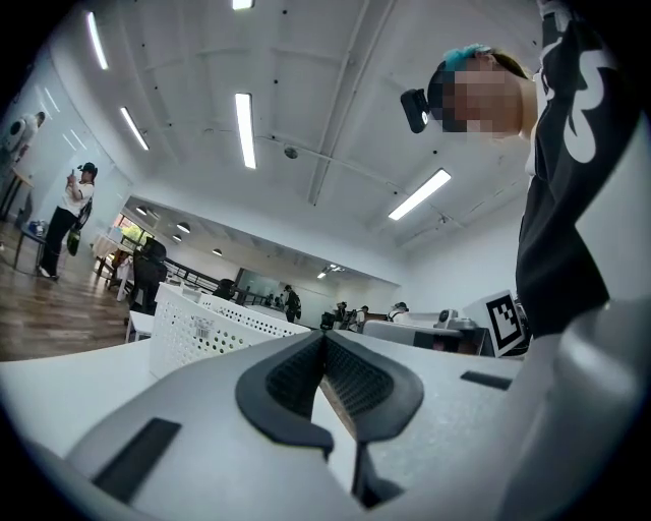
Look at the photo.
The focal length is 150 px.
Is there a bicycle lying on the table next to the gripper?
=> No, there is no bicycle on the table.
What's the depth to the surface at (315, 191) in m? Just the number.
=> 3.15
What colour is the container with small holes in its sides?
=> White
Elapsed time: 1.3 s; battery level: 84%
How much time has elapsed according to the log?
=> The elapsed time is 1.3 s.
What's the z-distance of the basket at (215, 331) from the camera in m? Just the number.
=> 0.22
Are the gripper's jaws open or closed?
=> Nearly closed, tips slightly apart
